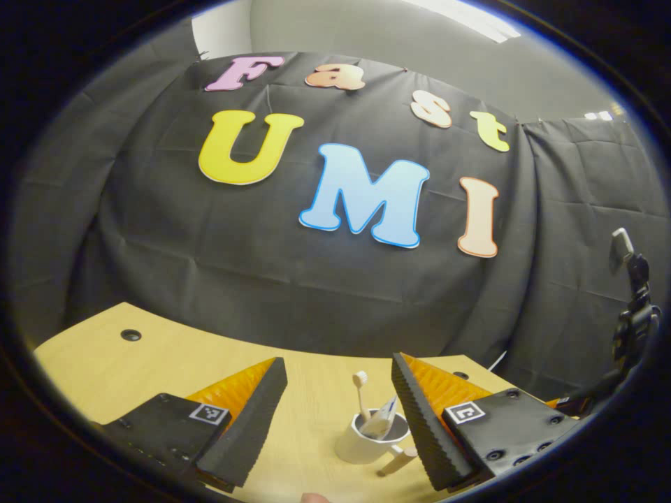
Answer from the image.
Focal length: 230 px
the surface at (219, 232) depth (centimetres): 69.5
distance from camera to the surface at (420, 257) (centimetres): 80.1
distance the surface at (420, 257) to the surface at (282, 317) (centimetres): 56.3
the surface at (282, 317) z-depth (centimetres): 73.6
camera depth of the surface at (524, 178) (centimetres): 80.2
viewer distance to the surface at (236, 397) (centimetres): 8.2
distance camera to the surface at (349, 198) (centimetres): 77.0
